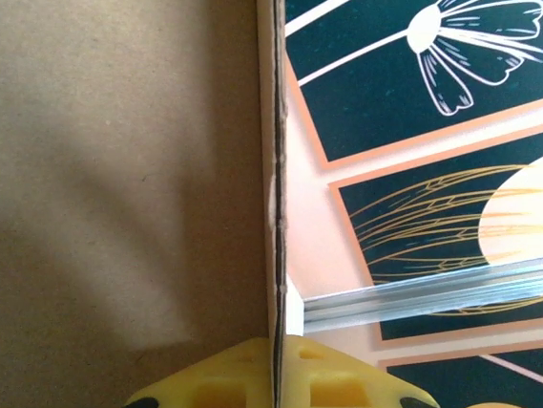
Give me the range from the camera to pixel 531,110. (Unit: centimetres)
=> About 41.7 centimetres.
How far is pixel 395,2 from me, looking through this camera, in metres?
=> About 0.365 metres.
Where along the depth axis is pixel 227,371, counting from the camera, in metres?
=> About 0.072 metres.
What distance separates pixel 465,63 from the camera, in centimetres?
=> About 39.3 centimetres.
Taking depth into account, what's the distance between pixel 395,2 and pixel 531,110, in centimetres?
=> About 19.6 centimetres.
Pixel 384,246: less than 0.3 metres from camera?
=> No.
